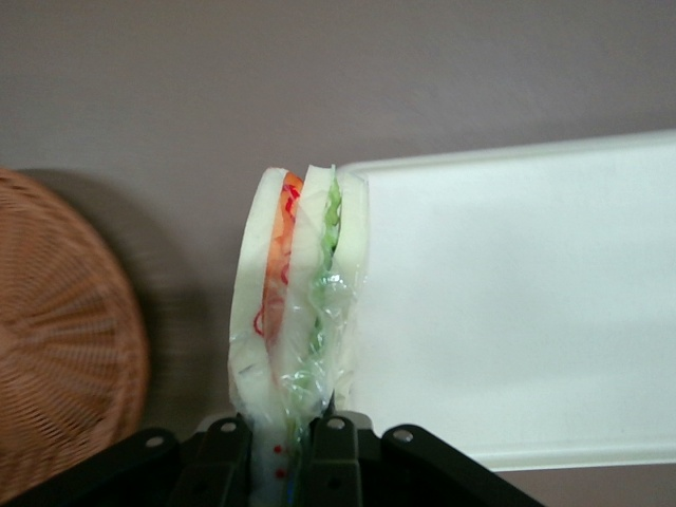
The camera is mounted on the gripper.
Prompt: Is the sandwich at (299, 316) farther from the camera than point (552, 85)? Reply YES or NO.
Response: NO

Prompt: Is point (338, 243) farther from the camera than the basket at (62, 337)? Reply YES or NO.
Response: NO

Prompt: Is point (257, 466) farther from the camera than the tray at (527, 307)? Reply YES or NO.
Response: NO

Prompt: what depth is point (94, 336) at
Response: Point (94, 336) sits about 347 millimeters away.

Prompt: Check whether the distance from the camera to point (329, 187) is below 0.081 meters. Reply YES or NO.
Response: NO

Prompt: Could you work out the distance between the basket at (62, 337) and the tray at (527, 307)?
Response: It comes to 394 millimeters.

